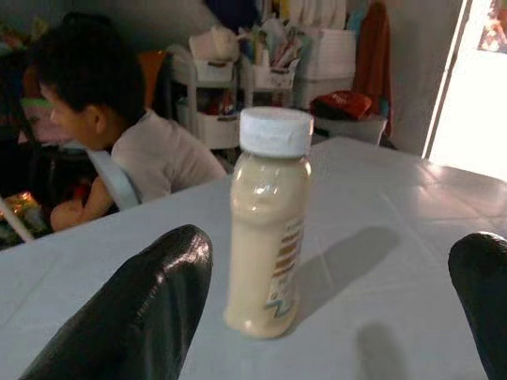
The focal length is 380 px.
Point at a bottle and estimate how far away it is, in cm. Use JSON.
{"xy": [269, 185], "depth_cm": 19.7}
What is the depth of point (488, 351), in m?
0.09
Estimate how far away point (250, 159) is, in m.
0.20
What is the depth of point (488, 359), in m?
0.09
